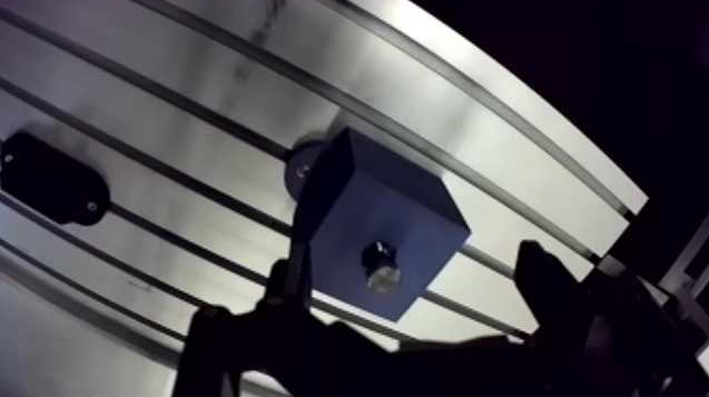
[request] 190 millimeters: is point (x=393, y=123) farther than that from the camera?
[reply] Yes
[request] Point (x=266, y=138) is how far from point (x=384, y=161) in millimetres? A rough figure will do. Just the number.
[reply] 83
[request] Quick one: point (x=687, y=326) nearer the lens than point (x=384, y=161)?
[reply] No
[request] What is the distance between the camera and point (x=266, y=138) in millimetres? A rough figure will do. Just the number.
[reply] 275
[request] quick q: point (x=131, y=187) under 660 millimeters from the cam?
[reply] Yes
[request] Distance of point (x=484, y=86) from the lens in millimetres? A rough figure will do. Just the number.
[reply] 260
